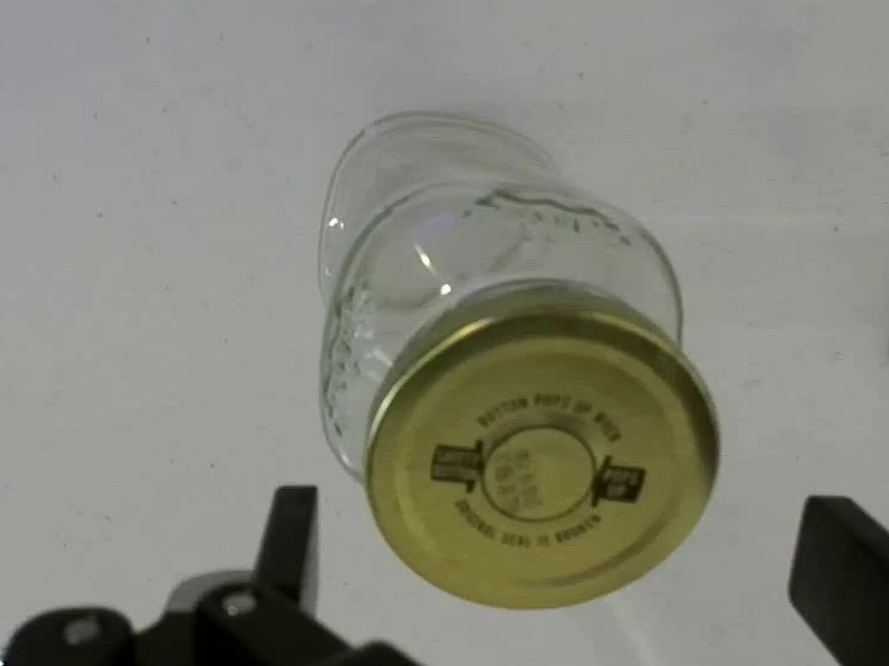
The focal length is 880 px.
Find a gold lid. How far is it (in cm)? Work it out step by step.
Pixel: (542, 428)
Edge pixels: (369, 447), (717, 447)
Size in pixels = 717 − 369 = 348 px
Actual size ≈ 6.2 cm
Distance = focal length × actual size ÷ size in pixels = 880 × 6.2 ÷ 348 = 15.7 cm
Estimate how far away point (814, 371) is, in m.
0.353
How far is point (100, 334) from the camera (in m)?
0.329
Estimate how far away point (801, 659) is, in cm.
42.4
